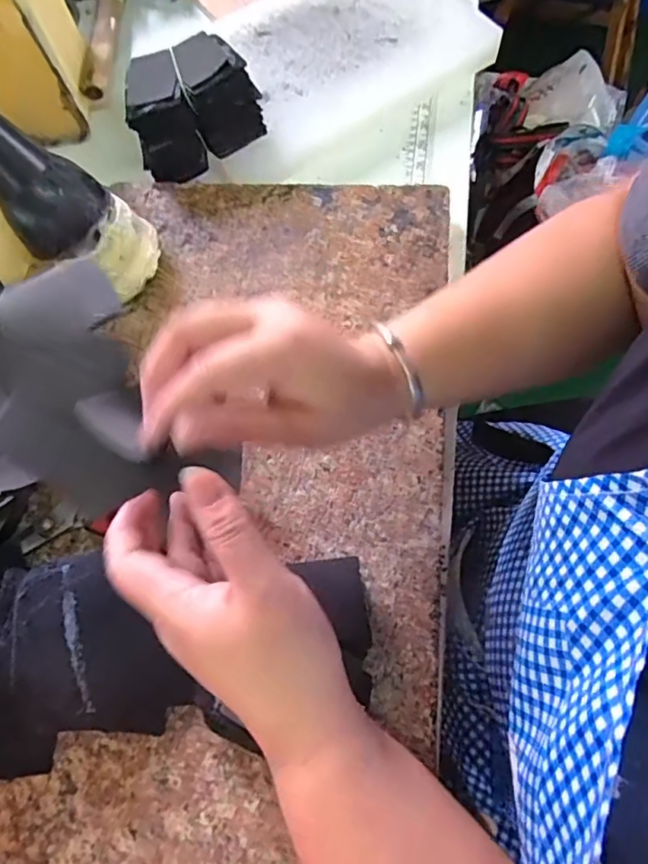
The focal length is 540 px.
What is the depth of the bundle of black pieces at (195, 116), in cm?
46.6
